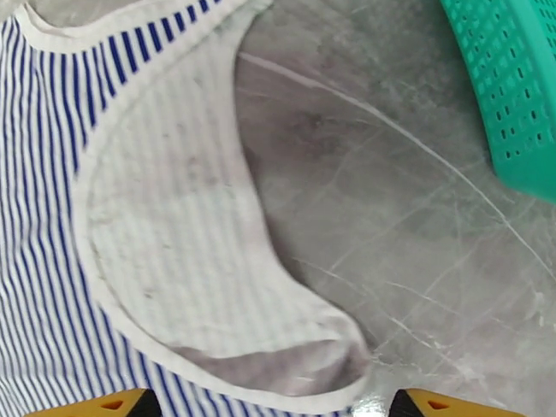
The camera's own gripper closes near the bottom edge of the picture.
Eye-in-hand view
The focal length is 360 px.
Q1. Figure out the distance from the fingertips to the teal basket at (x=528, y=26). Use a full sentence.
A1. The gap from the gripper tips to the teal basket at (x=528, y=26) is around 0.156 m.

